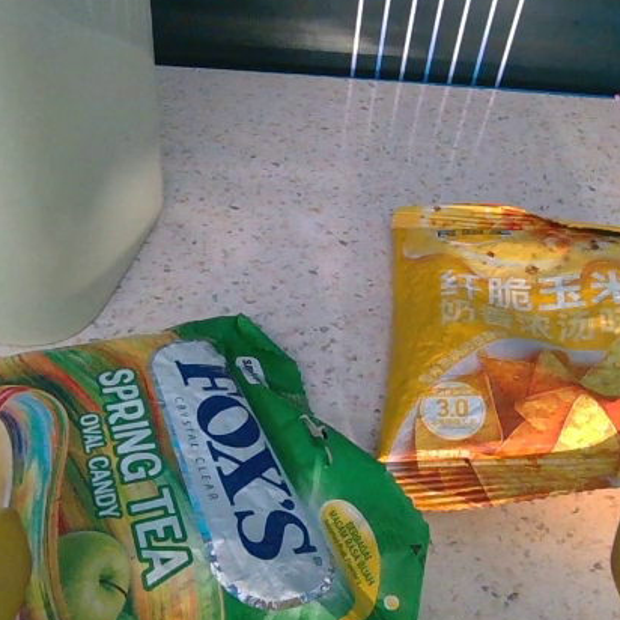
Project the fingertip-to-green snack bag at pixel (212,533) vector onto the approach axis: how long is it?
about 38 mm

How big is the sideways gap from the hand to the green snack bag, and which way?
left by 25 mm

